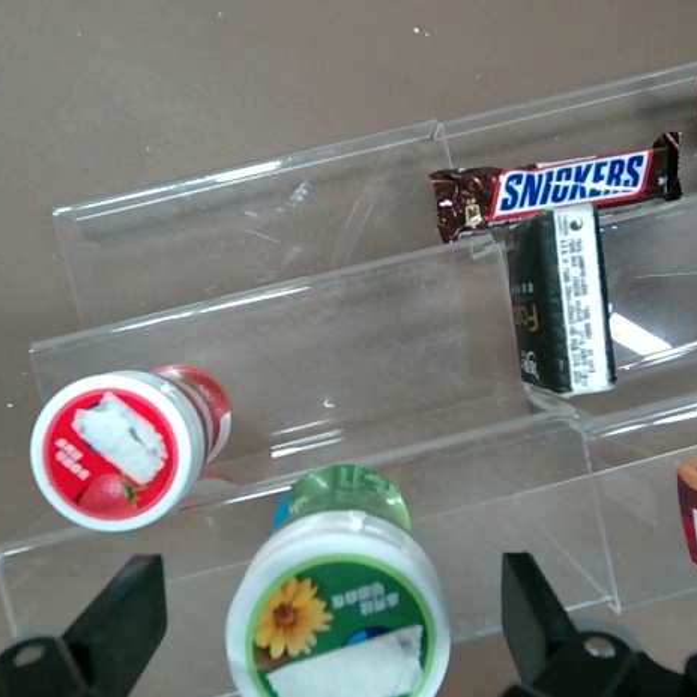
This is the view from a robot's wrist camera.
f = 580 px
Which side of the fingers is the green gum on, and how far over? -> Looks like 0.2cm to the right.
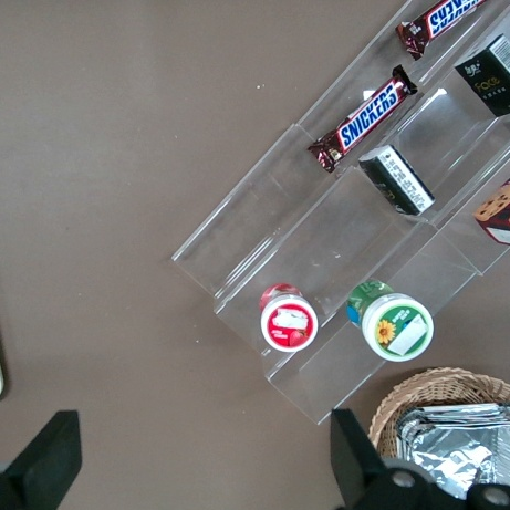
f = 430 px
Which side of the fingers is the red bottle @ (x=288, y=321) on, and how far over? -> Looks like 6.1cm to the right.
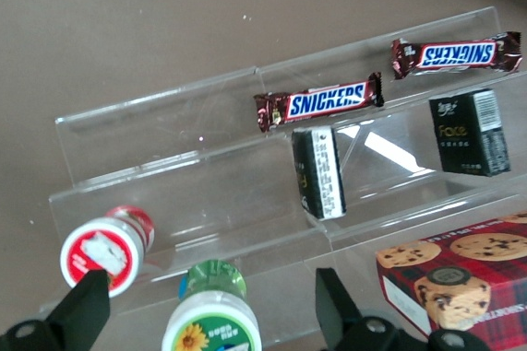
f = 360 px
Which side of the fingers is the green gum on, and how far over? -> Looks like 0.4cm to the left.
